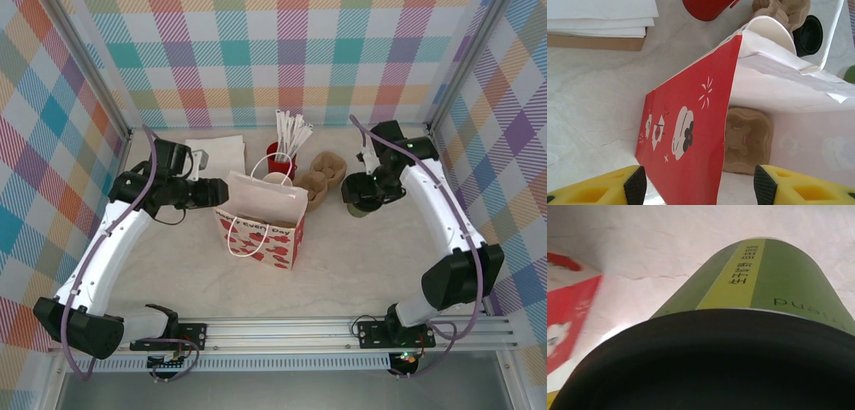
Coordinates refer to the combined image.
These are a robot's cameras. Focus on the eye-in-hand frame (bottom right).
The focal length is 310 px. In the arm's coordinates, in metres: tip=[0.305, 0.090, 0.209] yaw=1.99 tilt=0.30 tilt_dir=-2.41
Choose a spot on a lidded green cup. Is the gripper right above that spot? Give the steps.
Lidded green cup: at (759, 282)
Where the gripper would land: (755, 284)
Error right in the picture ≈ 0.007 m
Error up in the picture ≈ 0.035 m
Picture right, in the arm's axes = (cos(yaw), sin(yaw)) = (cos(1.99), sin(1.99)) = (-0.407, 0.913)
Picture up, in the arm's axes = (-sin(yaw), cos(yaw)) = (-0.913, -0.407)
Move = error right × picture right + error up × picture up = 0.007 × (-0.407, 0.913) + 0.035 × (-0.913, -0.407) = (-0.035, -0.008) m
New position = tip + move = (0.305, 0.090) + (-0.035, -0.008) = (0.270, 0.082) m
Distance to move = √((-0.035)² + (-0.008)²) = 0.036 m
Lined up (within 0.02 m)? 0.036 ≥ 0.02, so no
